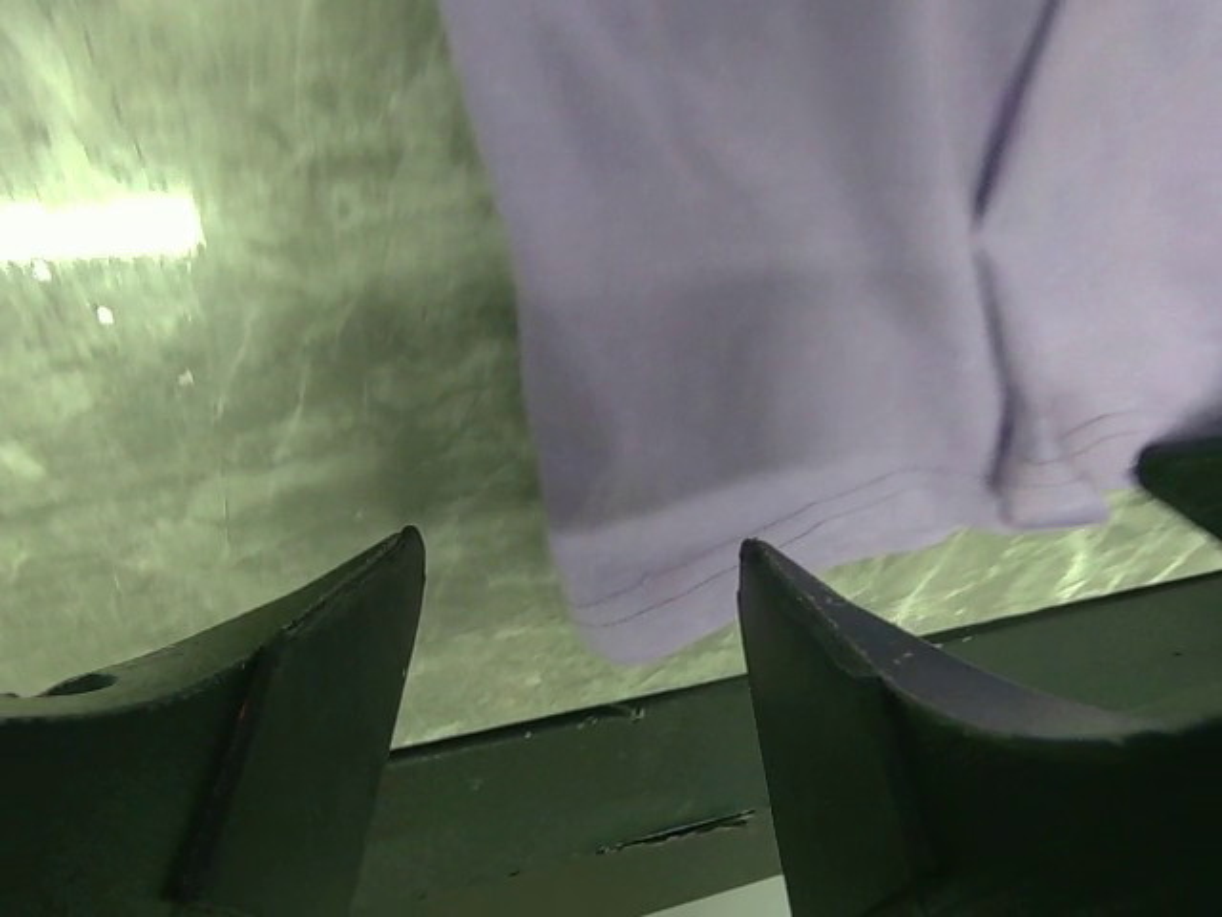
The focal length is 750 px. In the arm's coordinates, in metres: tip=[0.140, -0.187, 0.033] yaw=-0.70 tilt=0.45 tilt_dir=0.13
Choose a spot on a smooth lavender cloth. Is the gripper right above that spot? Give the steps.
Smooth lavender cloth: pixel (867, 266)
Where the gripper would land: (546, 480)
Error right in the image ≈ 0.073 m
Error up in the image ≈ 0.046 m
Image right, in the arm's axes = (cos(yaw), sin(yaw)) = (cos(-0.70), sin(-0.70)) = (0.765, -0.644)
Image up, in the arm's axes = (-sin(yaw), cos(yaw)) = (0.644, 0.765)
Move = error right × image right + error up × image up = 0.073 × (0.765, -0.644) + 0.046 × (0.644, 0.765) = (0.085, -0.012) m
New position = tip + move = (0.140, -0.187) + (0.085, -0.012) = (0.225, -0.199) m
Length of the move = √(0.085² + (-0.012)²) = 0.086 m
Lined up (within 0.02 m)? 0.086 ≥ 0.02, so no
